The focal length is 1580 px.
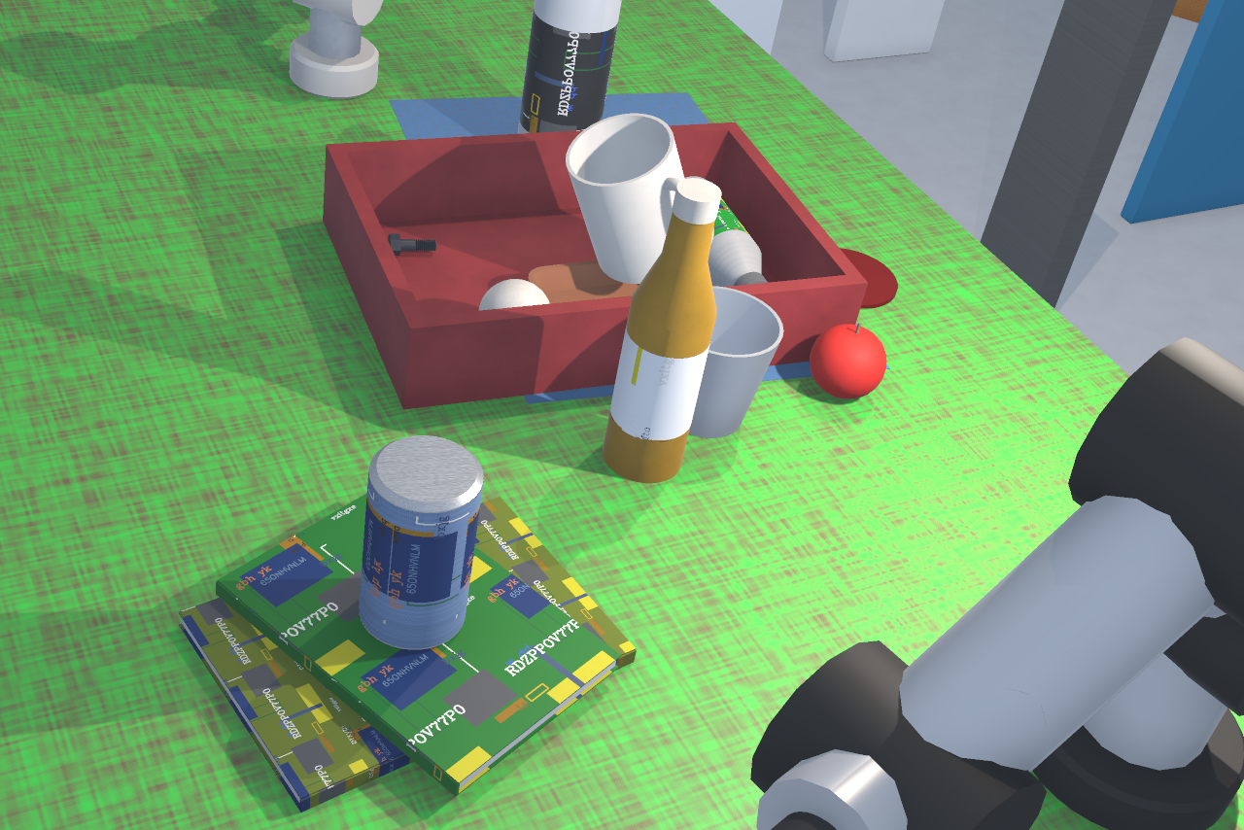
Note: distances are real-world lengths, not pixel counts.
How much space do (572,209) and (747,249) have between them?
18.6 centimetres

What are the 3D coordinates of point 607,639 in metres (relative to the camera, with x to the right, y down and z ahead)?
(-0.009, 0.144, 1.009)

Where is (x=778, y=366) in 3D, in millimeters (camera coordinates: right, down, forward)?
(128, -39, 1291)

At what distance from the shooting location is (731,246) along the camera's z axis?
4.343ft

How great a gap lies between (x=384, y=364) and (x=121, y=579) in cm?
28.8

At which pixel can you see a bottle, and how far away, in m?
(666, 345), 1.075 m

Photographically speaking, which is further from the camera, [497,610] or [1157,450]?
[497,610]

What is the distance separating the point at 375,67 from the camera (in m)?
1.531

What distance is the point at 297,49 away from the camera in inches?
59.62

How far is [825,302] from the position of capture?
1.267 m

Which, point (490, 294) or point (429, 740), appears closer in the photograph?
point (429, 740)

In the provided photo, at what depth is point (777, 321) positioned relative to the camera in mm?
1185

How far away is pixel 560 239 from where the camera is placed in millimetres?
1384

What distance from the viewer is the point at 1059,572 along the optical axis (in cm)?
80.7

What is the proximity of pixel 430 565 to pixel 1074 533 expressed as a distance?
35.9 centimetres

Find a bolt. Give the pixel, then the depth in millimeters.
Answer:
(409,244), 1322 millimeters

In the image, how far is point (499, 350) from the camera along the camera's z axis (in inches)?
46.13

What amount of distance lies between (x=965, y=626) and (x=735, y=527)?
0.317 m

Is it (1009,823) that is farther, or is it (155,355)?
(155,355)
